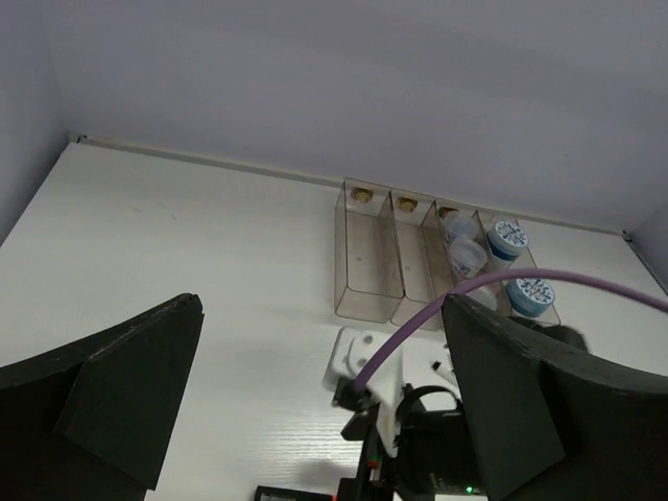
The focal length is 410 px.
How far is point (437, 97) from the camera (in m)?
0.674
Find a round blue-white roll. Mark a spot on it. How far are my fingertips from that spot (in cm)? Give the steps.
Where the fingertips would meet: pixel (320, 300), depth ≈ 14.9 cm
Round blue-white roll: pixel (529, 294), depth ≈ 57.0 cm
Forward = object depth - fingertip depth = 57.0 - 14.9 = 42.1 cm
Right of the fingertips ≈ 27.6 cm
Down from the fingertips ≈ 3.8 cm
Total distance = √(forward² + right² + down²) = √(42.1² + 27.6² + 3.8²) = 50.5 cm
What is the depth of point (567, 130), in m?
0.736
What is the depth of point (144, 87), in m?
0.630
